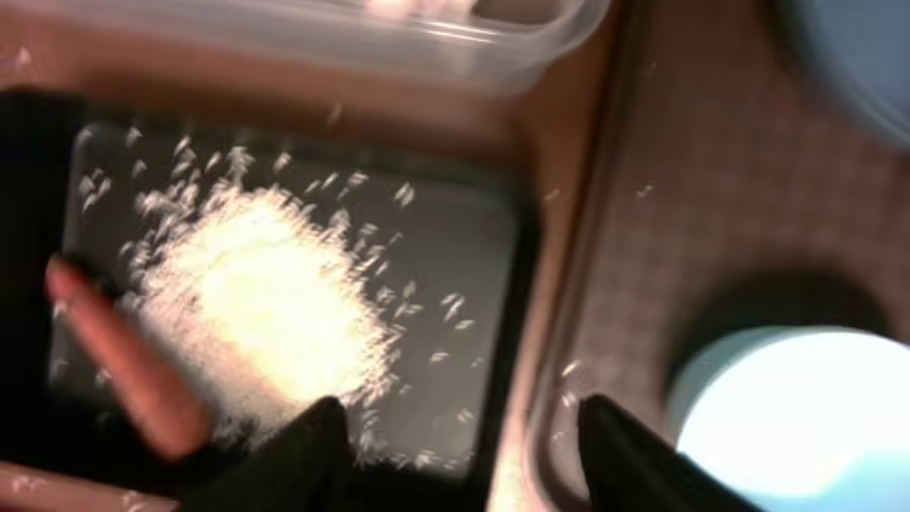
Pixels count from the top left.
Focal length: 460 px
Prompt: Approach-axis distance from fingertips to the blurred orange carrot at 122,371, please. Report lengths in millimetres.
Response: 117

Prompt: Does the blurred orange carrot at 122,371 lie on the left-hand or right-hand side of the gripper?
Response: left

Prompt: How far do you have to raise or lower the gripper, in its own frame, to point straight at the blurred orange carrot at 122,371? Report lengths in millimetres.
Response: down: 87

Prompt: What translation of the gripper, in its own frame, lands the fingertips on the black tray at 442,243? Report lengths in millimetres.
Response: left: 8; down: 29; forward: 152

